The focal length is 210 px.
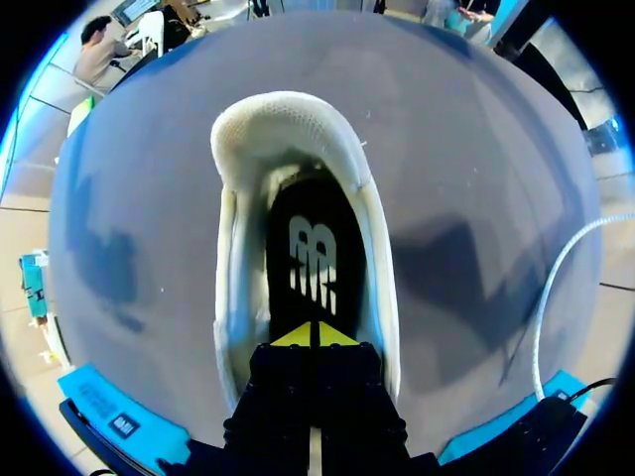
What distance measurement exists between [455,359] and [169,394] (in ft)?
1.19

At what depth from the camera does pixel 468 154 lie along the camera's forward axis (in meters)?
0.15

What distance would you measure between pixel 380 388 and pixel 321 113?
8.8 centimetres

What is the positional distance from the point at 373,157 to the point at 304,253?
0.10 meters

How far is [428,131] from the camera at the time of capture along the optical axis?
0.16m

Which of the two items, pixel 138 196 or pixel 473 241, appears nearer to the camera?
pixel 473 241

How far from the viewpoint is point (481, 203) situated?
154mm

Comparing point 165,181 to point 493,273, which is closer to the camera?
point 493,273

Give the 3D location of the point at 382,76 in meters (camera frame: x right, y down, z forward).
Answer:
(0.069, -0.172, 0.159)

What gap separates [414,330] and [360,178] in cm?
15.4

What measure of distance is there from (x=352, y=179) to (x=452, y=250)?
144 millimetres

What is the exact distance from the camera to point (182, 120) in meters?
0.17

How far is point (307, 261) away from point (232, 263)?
51 mm

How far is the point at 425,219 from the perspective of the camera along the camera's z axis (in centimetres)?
15.8

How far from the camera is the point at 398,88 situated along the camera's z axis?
15.8 cm

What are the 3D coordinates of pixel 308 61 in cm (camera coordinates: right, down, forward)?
(-0.9, -19.6, 16.4)

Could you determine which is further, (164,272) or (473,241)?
(164,272)

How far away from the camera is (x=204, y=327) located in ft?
0.56

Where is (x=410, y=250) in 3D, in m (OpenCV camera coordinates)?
(0.077, 0.006, 0.159)

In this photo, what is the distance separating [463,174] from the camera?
0.15 m

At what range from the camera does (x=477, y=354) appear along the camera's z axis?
0.15 metres
